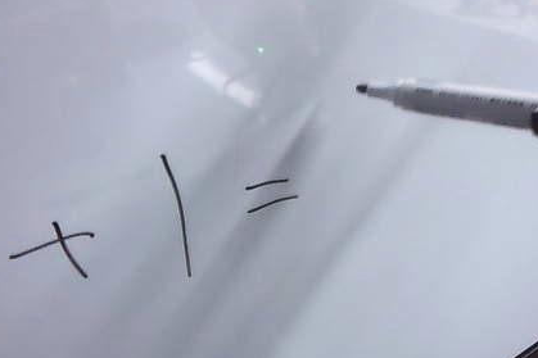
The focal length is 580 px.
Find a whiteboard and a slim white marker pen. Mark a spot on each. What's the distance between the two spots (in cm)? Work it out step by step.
Whiteboard: at (100, 41), depth: about 22.7 cm
Slim white marker pen: at (509, 108), depth: about 24.2 cm
Difference in the image plane: about 16.4 cm
Depth difference = 24.2 - 22.7 = 1.5 cm
Straight-line distance = sqrt(difference in the image plane^2 + depth difference^2) = sqrt(16.4^2 + 1.5^2) = 16.5 cm
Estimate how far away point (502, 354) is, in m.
0.58
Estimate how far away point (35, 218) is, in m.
0.24
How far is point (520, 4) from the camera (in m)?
0.36
